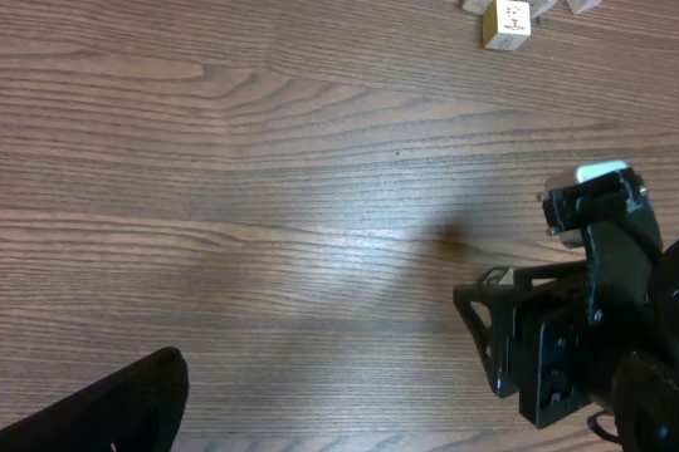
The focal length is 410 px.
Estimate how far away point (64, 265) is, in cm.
28.7
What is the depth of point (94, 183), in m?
0.294
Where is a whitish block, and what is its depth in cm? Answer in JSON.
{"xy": [506, 19], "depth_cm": 34.2}
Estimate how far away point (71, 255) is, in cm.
28.8
